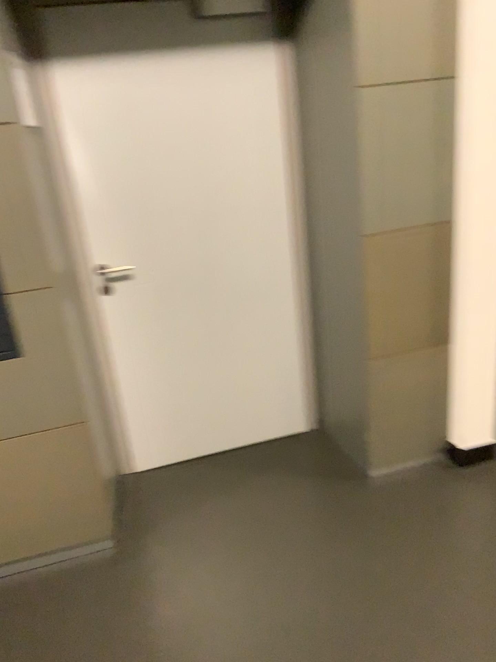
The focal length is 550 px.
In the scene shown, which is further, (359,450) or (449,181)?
(359,450)

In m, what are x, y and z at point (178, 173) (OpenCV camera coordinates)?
(-0.29, -0.63, 2.29)

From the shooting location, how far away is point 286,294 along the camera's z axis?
2.57 meters

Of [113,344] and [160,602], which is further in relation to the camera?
[113,344]

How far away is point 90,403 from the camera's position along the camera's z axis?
81.9 inches

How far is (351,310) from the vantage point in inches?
85.7

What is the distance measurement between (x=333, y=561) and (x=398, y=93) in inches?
66.2

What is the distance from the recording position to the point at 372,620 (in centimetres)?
171

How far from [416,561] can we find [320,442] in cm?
83

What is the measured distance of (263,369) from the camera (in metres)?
2.68

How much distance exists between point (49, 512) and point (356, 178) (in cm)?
172

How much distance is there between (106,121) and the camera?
215 cm

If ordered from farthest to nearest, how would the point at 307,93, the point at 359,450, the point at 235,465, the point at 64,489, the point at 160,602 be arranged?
the point at 235,465 > the point at 359,450 > the point at 307,93 > the point at 64,489 > the point at 160,602

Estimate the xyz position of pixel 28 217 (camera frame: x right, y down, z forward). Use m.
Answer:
(-0.81, -0.40, 2.04)

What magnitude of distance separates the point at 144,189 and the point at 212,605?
5.22 ft

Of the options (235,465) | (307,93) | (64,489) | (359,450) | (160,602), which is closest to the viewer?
(160,602)

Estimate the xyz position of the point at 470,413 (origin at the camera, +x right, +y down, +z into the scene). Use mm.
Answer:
(902, 363, 2217)

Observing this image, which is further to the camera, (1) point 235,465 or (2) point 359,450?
(1) point 235,465

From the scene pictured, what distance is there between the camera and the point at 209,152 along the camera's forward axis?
7.52ft

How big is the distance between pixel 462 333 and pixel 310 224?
2.62 ft

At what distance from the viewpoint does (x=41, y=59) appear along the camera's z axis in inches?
78.7

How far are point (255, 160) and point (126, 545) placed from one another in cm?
166

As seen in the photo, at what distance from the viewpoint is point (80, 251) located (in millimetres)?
2078
